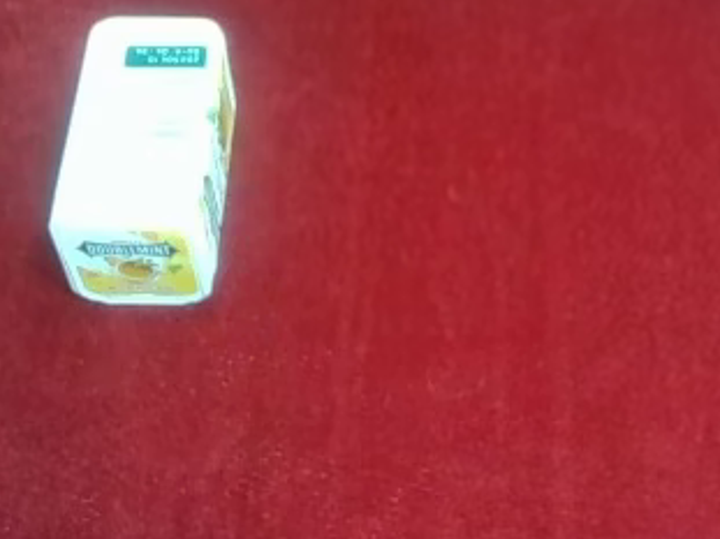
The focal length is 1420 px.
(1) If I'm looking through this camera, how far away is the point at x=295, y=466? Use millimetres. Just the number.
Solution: 391
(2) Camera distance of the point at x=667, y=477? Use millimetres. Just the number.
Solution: 382
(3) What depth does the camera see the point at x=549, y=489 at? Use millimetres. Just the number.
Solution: 382
